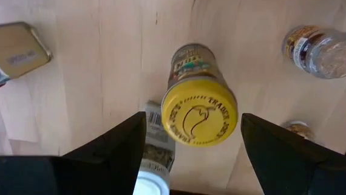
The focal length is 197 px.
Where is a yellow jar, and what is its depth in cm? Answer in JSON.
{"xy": [198, 110], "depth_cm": 12.2}
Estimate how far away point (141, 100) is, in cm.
24.5
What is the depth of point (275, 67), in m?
0.219
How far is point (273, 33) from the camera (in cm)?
20.4
